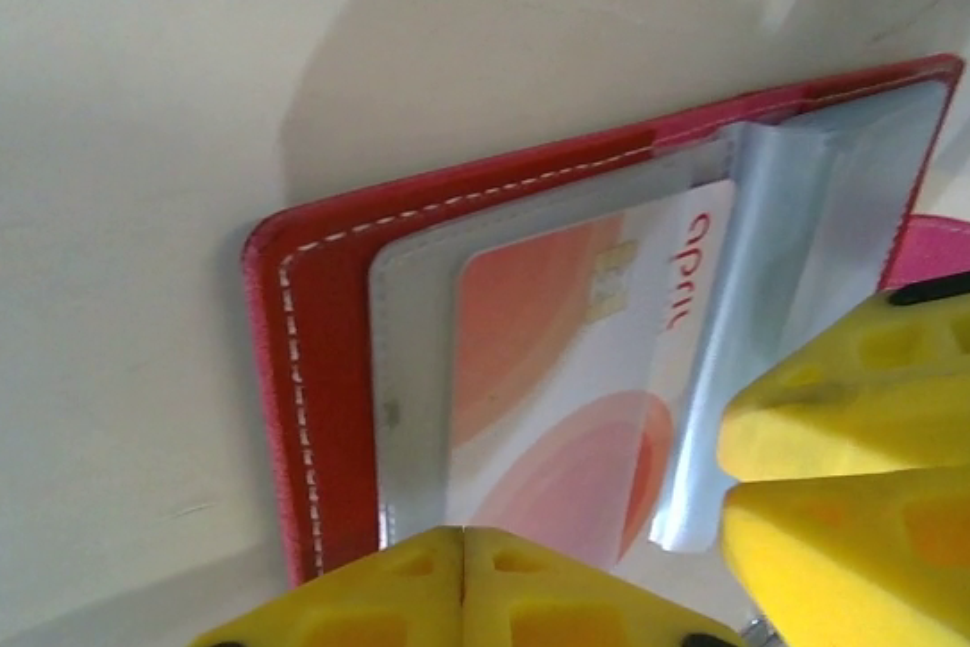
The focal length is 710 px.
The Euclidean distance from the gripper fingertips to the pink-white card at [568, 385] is 3.0 cm.
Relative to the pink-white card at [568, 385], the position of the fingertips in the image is lower.
